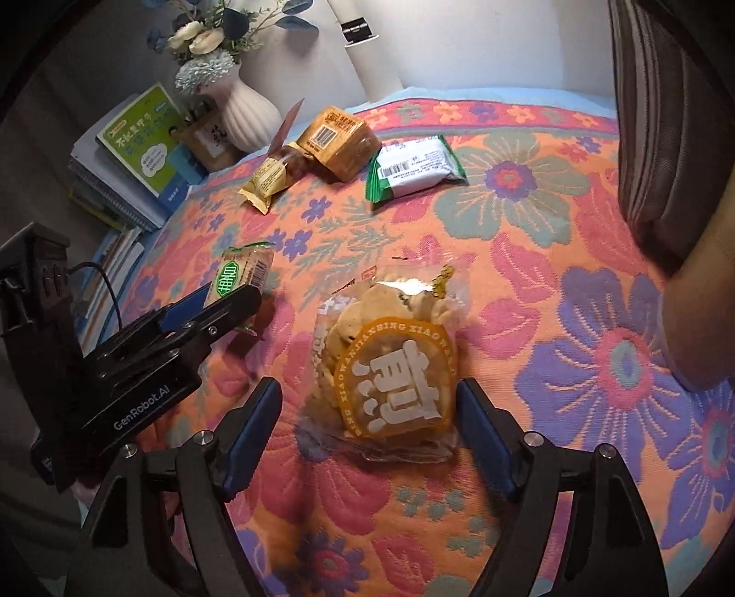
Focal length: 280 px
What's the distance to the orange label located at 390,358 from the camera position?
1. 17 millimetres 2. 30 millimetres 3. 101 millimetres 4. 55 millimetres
3
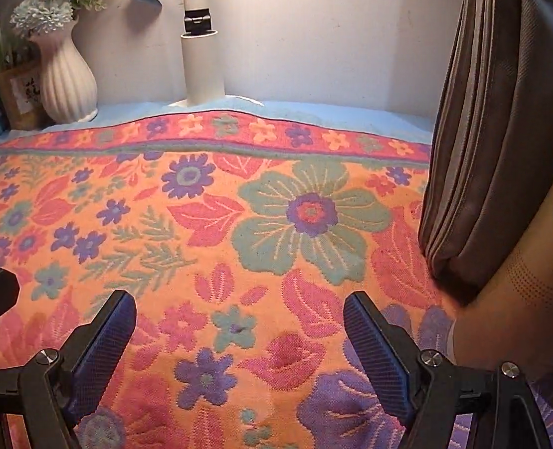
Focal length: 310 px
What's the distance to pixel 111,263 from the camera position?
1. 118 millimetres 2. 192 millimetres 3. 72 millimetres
2
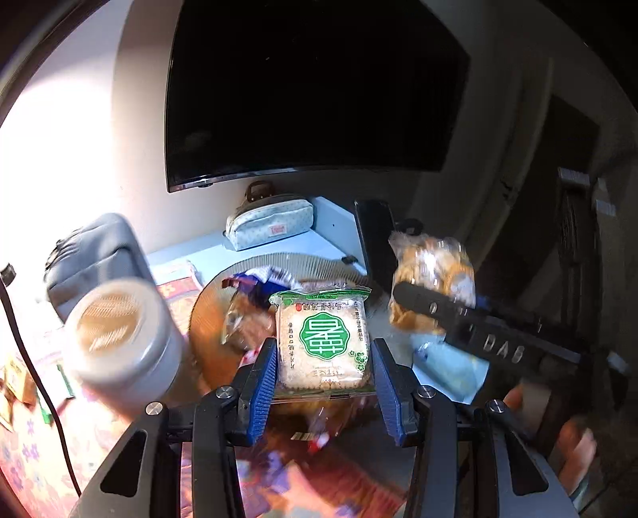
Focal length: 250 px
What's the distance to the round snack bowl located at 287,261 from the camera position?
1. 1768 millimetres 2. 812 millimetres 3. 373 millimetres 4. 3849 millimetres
3
